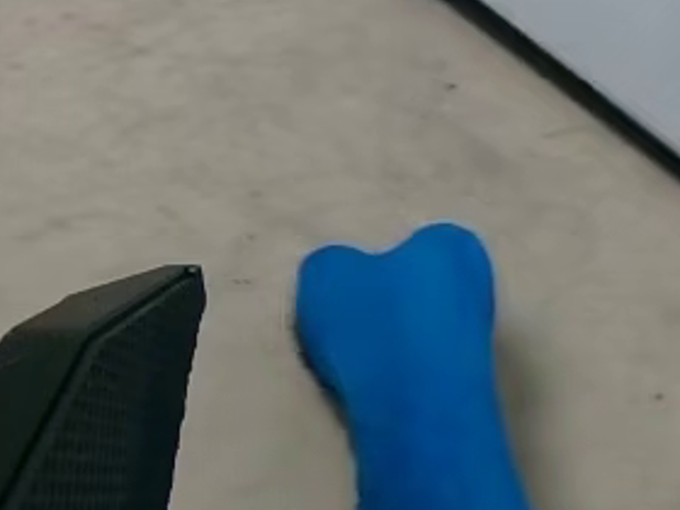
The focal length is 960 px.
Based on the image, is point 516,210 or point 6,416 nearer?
point 6,416

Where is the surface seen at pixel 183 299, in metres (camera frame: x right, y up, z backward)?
(-0.016, -0.004, -0.099)

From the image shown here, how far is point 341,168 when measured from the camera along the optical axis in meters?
0.20

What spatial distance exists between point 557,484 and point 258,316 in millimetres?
61

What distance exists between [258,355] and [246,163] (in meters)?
0.04

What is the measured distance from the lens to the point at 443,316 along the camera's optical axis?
15.3cm

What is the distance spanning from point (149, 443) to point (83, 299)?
0.01 metres

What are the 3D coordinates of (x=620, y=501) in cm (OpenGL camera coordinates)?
(4.9, -4.3, -16.4)

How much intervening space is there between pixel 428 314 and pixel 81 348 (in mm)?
85

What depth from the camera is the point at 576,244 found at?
0.20 metres

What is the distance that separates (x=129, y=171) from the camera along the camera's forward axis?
0.19 m

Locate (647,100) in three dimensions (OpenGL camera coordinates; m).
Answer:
(0.069, 0.034, -0.207)

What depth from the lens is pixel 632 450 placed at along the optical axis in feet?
0.56

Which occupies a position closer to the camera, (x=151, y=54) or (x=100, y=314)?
(x=100, y=314)

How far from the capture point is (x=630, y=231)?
0.20 m

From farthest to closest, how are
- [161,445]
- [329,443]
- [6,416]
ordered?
[329,443]
[161,445]
[6,416]

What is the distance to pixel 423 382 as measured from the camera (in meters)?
0.15

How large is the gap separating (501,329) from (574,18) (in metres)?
0.08

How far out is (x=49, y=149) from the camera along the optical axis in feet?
0.63

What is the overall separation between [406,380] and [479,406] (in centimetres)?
1.2

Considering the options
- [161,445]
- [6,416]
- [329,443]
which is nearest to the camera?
[6,416]

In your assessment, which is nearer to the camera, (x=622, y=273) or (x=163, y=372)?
(x=163, y=372)

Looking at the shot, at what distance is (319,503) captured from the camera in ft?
0.53
